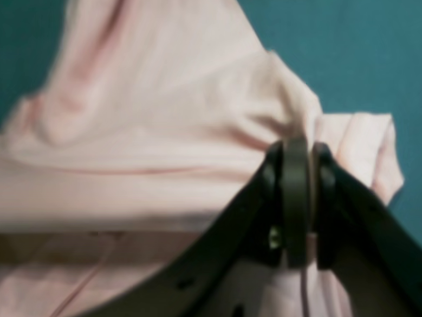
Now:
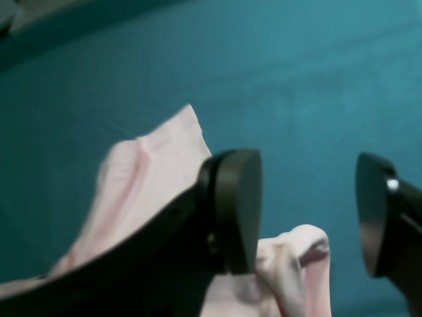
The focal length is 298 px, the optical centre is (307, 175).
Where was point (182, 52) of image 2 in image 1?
out of view
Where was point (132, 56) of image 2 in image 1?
out of view
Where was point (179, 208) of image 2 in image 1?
on the gripper
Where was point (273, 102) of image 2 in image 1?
[313, 5]
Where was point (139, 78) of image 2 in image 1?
out of view
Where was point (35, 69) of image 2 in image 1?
out of view
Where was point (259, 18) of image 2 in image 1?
out of view
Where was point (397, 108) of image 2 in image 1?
out of view
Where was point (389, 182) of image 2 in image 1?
on the gripper
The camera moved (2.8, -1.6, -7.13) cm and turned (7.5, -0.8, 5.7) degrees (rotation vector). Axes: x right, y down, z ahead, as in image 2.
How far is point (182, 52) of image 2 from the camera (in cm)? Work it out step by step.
Same point in image 1: out of view, so can't triangulate
Depth: about 32.6 cm
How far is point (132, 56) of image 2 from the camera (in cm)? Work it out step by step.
Same point in image 1: out of view, so can't triangulate
Depth: about 34.5 cm
